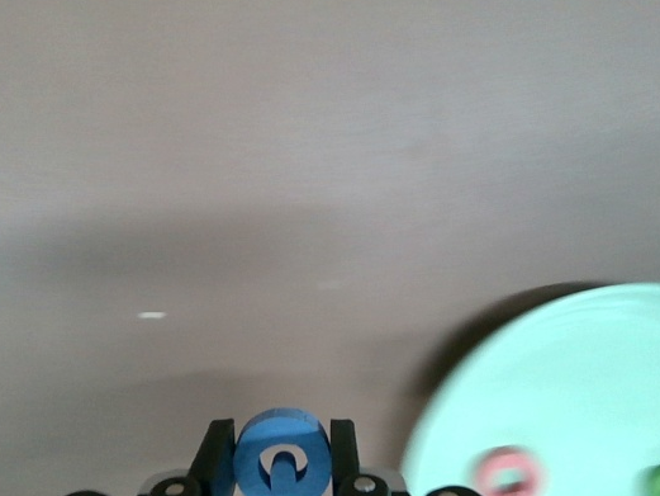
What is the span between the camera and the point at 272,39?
0.701 feet

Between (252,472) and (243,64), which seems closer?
(252,472)

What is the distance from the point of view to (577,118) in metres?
0.228

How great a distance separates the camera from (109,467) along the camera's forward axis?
8.84 inches

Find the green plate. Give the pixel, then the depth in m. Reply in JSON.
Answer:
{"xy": [589, 391], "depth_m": 0.236}

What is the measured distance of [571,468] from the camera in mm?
240

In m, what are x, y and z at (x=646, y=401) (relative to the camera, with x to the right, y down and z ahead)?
(0.154, 0.075, 0.239)

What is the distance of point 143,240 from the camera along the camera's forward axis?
21.6 cm

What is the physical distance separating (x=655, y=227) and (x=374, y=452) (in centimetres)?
17.1

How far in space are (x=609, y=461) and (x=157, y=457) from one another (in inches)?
8.71

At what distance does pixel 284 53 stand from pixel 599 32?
141 mm

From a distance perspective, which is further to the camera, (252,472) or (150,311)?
(150,311)

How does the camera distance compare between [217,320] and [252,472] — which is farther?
[217,320]

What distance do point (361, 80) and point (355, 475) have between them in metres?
0.163

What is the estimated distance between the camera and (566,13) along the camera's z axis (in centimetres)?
22.3

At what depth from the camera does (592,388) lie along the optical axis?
9.30 inches

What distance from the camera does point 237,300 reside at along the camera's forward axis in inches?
8.76

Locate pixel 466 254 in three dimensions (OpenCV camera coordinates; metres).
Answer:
(0.063, 0.003, 0.229)
